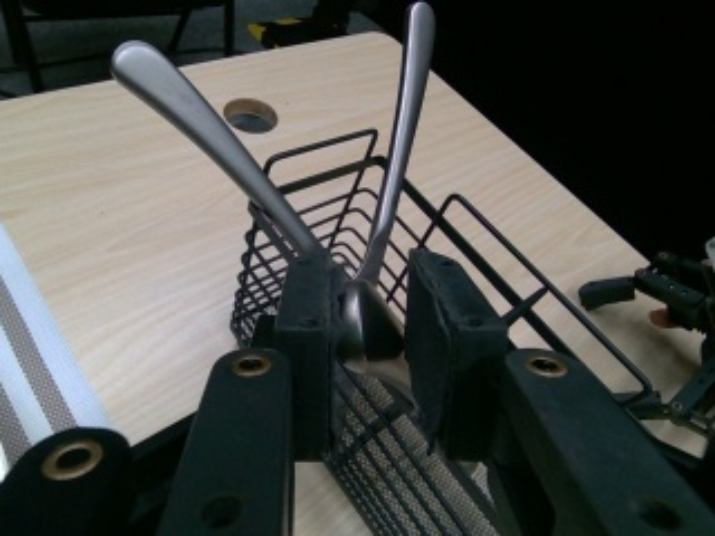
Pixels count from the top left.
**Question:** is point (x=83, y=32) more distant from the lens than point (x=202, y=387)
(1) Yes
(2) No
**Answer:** 1

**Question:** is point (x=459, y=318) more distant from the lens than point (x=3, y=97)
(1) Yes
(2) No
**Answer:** 2

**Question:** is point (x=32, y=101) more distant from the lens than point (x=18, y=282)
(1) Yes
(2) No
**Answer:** 1

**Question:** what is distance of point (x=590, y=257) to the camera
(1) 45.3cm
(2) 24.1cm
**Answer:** 1

